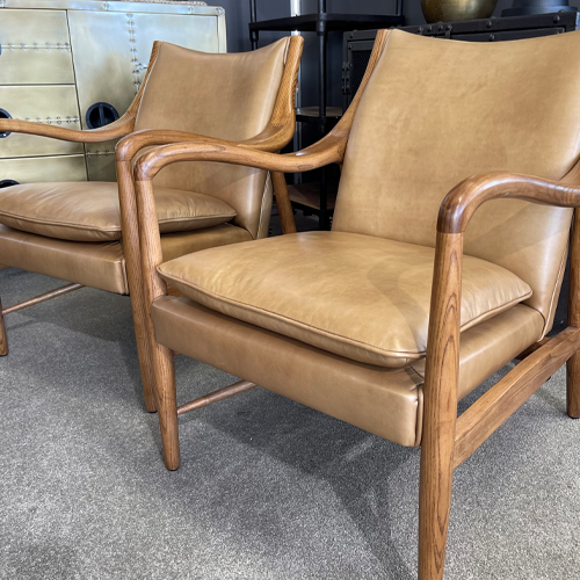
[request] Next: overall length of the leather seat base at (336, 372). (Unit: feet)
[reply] 2.1
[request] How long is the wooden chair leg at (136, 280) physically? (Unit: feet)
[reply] 1.8
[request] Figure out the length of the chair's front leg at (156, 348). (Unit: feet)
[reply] 1.9
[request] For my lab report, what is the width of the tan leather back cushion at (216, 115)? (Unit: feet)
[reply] 1.4
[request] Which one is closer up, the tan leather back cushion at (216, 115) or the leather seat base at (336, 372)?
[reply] leather seat base
